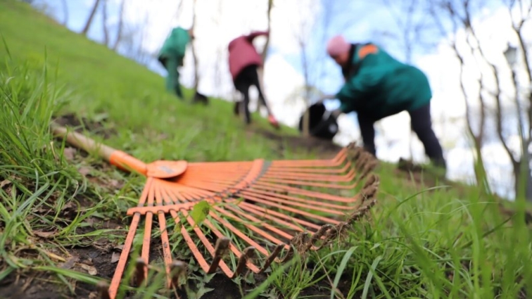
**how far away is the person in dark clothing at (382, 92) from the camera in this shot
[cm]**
308.2 cm

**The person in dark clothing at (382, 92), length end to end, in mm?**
1387 mm

